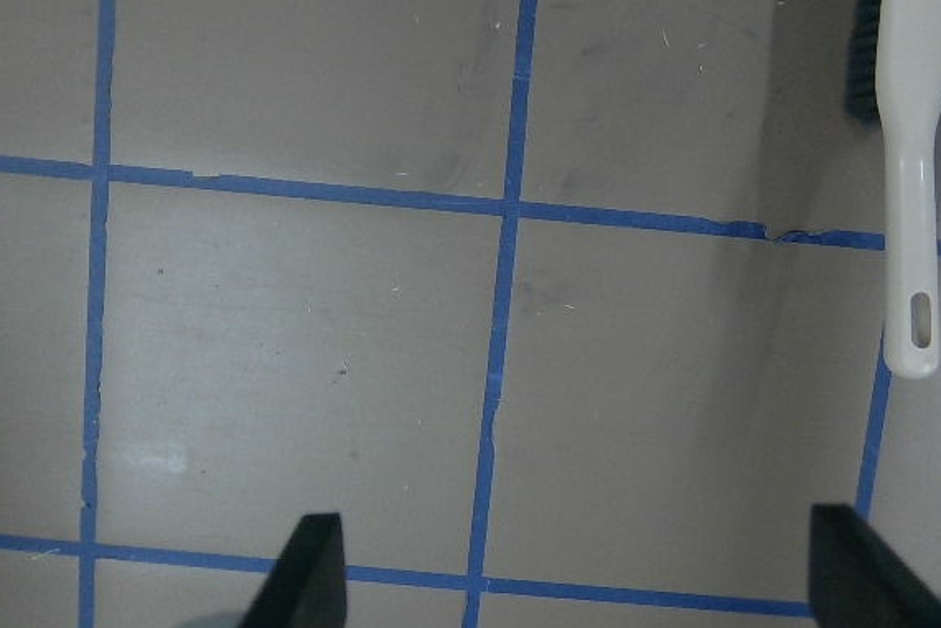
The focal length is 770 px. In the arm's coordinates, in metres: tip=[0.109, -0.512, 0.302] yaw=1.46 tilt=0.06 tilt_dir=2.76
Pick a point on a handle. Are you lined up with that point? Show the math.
Handle: at (912, 297)
Going straight down, the gripper lands at: (531, 322)
Offset right in the picture ≈ 0.187 m
Offset up in the picture ≈ 0.019 m
Picture right, in the arm's axes = (cos(yaw), sin(yaw)) = (cos(1.46), sin(1.46)) = (0.111, 0.994)
Picture up, in the arm's axes = (-sin(yaw), cos(yaw)) = (-0.994, 0.111)
Move = offset right × picture right + offset up × picture up = 0.187 × (0.111, 0.994) + 0.019 × (-0.994, 0.111) = (0.002, 0.188) m
New position = tip + move = (0.109, -0.512) + (0.002, 0.188) = (0.111, -0.324) m
Length of the move = √(0.002² + 0.188²) = 0.188 m
Lined up (within 0.02 m)? 0.188 ≥ 0.02, so no
